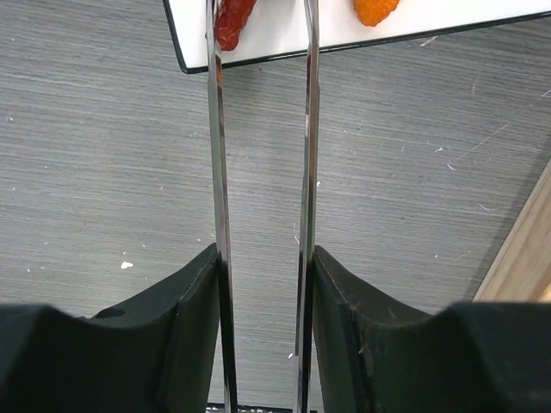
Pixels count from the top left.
Could you work out the 3D offset from the gripper's fingertips to the food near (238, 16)? Three numbers please, in inches, along the camera axes: x right, y down, z forward.
(-0.6, -4.5, 0.8)
